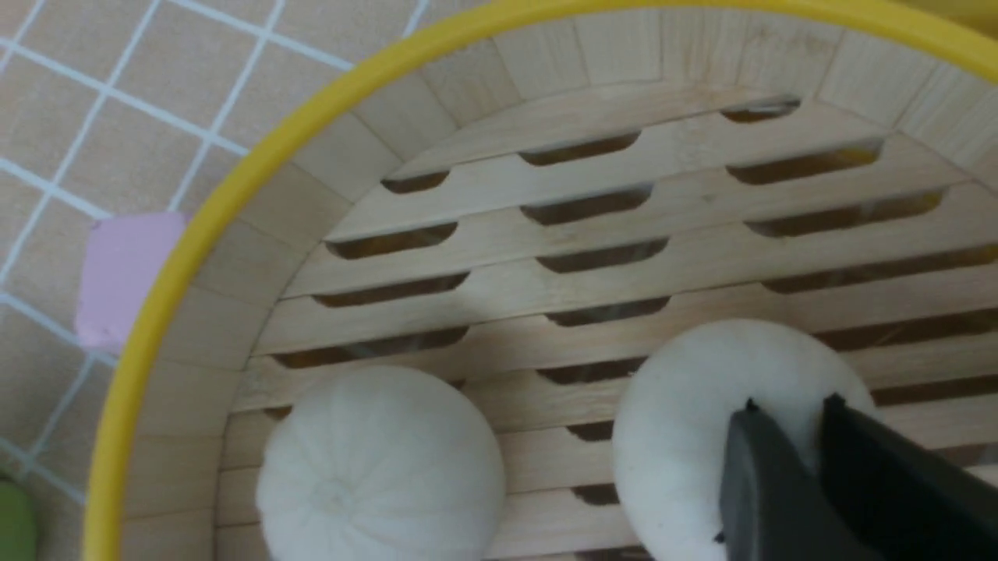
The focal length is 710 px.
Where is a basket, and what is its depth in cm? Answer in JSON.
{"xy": [601, 172], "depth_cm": 17.8}
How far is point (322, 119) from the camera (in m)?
0.153
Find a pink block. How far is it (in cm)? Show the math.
Location: (133, 240)
Endpoints: (79, 341), (145, 214)
Span in pixels = √((145 - 79)² + (341 - 214)²) = 143 px
True span ≈ 3.8 cm
Distance from the camera = focal length · true span / span in pixels = 710 · 3.8 / 143 = 18.9 cm
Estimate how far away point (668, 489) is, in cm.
11.8
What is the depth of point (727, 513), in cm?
10.8
